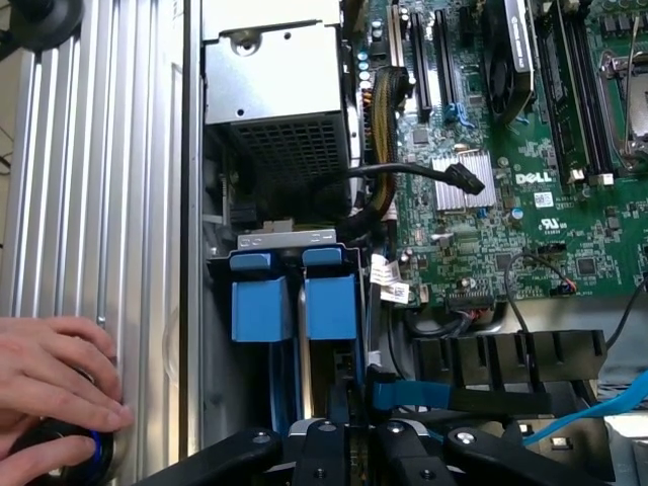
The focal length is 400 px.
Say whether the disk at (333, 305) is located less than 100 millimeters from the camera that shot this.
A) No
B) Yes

A

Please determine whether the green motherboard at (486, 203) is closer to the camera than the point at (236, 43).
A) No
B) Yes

A

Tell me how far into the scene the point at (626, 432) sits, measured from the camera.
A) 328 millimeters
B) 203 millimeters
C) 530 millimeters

B

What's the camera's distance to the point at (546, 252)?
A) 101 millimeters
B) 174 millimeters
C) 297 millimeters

C

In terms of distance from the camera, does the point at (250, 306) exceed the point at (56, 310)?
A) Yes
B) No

B

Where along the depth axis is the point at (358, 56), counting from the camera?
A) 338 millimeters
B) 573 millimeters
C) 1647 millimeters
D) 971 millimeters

A

